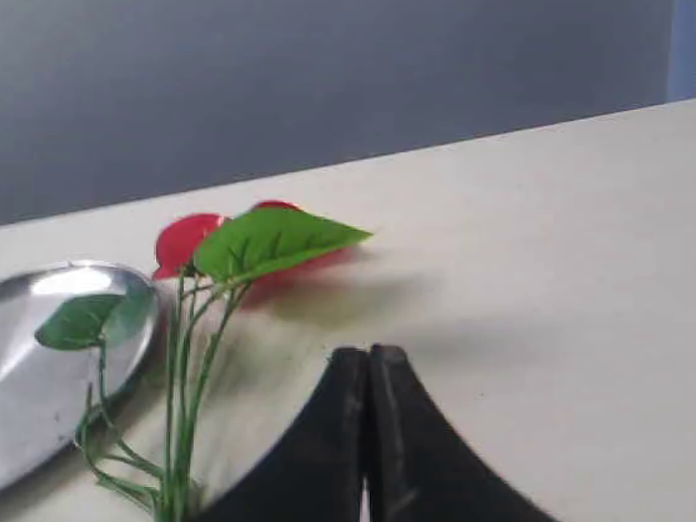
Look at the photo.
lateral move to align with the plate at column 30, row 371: left 250 mm
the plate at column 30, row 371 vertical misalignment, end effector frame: down 191 mm
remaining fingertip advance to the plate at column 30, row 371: 298 mm
